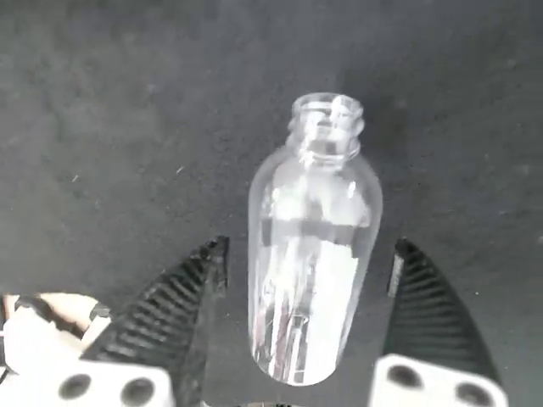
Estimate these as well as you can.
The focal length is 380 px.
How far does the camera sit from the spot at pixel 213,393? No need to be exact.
Approx. 0.26 m.
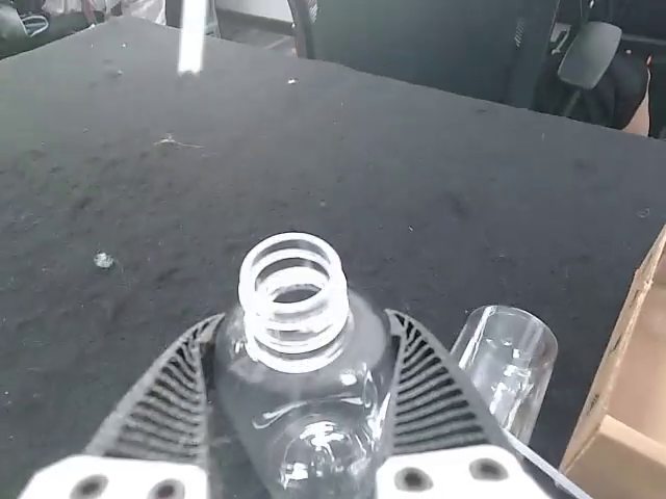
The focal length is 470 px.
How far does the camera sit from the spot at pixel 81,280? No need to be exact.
Approx. 0.28 m.
